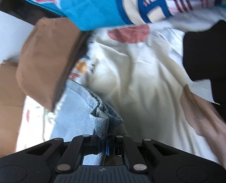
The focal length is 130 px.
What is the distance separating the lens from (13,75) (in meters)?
0.493

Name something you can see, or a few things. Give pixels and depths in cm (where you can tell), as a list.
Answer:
- black garment [214,64]
- teal patterned garment [90,4]: 15.8 cm
- brown cushion [46,63]: 32.9 cm
- jeans [104,120]: 11.4 cm

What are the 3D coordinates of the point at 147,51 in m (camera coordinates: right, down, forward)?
(0.065, -0.074, 0.228)

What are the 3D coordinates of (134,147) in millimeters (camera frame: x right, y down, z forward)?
(15, 36, 79)

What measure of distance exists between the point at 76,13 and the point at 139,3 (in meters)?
0.102

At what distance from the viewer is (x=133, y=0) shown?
0.444 feet

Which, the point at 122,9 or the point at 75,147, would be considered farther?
the point at 122,9

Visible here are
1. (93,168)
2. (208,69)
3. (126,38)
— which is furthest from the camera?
(126,38)

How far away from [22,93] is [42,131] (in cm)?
31.7

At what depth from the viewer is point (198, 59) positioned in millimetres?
139

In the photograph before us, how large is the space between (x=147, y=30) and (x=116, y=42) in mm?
73

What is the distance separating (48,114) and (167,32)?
39.8 cm

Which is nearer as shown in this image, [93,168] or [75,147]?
[93,168]

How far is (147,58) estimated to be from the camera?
0.739 feet

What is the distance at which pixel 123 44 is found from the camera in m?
0.270

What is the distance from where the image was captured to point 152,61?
8.40 inches

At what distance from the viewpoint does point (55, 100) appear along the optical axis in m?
0.336

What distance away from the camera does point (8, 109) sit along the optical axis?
1.816 ft
